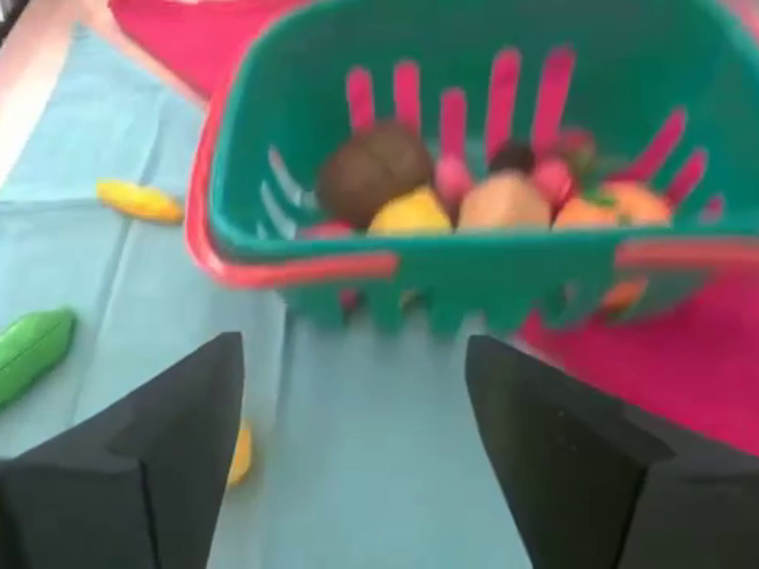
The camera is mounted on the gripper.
Question: In the end effector's frame, what displacement reaches the tan potato-shaped toy at (506, 204)?
Answer: right by 8.2 centimeters; up by 0.5 centimeters; forward by 14.4 centimeters

Question: Determine whether the teal cloth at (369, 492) is positioned to the right of the gripper in the frame. (Y/N)
Answer: Y

Question: How far is the teal cloth in front of your fingers, counting only the direction they point?
Answer: 7.8 centimeters

